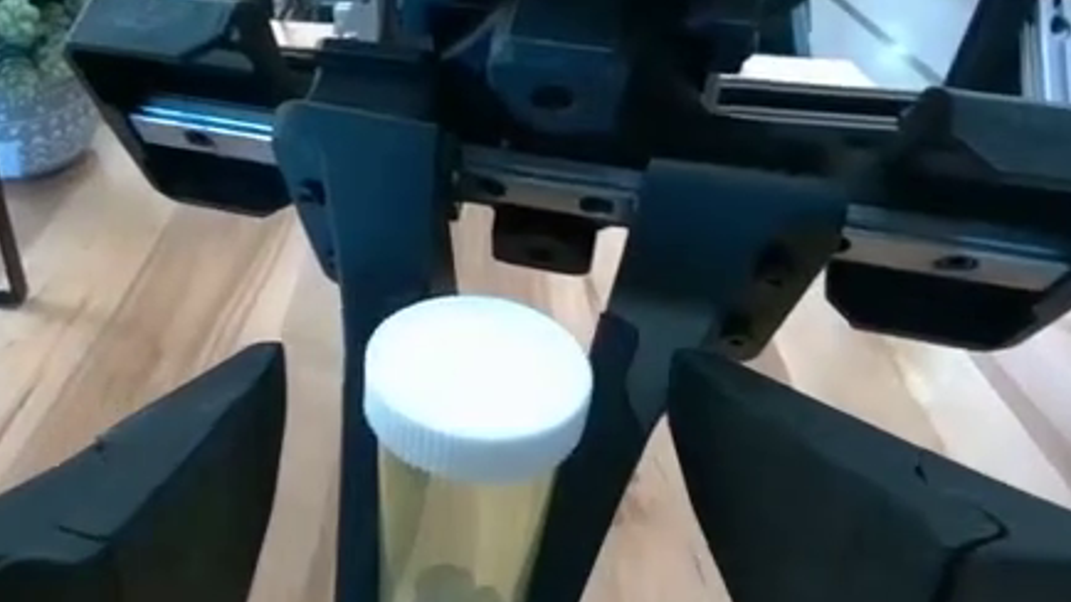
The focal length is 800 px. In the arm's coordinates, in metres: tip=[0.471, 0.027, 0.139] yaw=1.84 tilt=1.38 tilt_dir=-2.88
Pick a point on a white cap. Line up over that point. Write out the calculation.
White cap: at (477, 366)
Spot straight below the gripper: (494, 385)
Gap right in the image ≈ -0.004 m
Gap up in the image ≈ -0.009 m, after correcting for the viewing angle (in raw pixels, the point is above the landing spot)
Image right, in the arm's axes = (cos(yaw), sin(yaw)) = (cos(1.84), sin(1.84)) = (-0.266, 0.964)
Image up, in the arm's axes = (-sin(yaw), cos(yaw)) = (-0.964, -0.266)
Move = gap right × image right + gap up × image up = -0.004 × (-0.266, 0.964) + (-0.009) × (-0.964, -0.266) = (0.010, -0.001) m
New position = tip + move = (0.471, 0.027) + (0.010, -0.001) = (0.481, 0.026) m
Distance to move = √(0.010² + (-0.001)²) = 0.010 m
Lined up before moving (within 0.02 m)? 0.010 < 0.02, so yes
